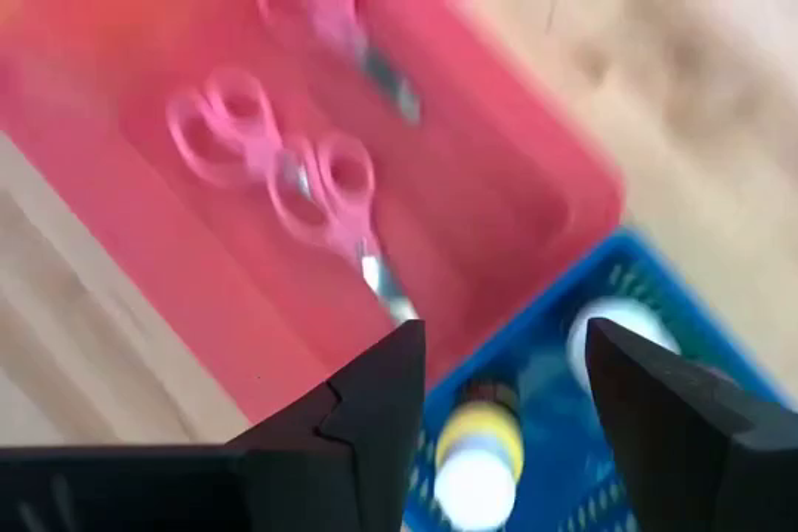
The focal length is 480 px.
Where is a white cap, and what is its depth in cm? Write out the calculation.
Pixel: (475, 482)
Edges: (435, 489), (515, 489)
Span in the image = 515 − 435 = 80 px
True span ≈ 2.6 cm
Depth = focal length × true span / span in the image = 480 × 2.6 / 80 = 15.6 cm
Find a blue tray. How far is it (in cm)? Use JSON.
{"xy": [569, 500], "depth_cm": 25.4}
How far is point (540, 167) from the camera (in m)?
0.257
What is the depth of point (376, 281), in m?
0.260
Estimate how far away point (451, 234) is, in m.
0.262
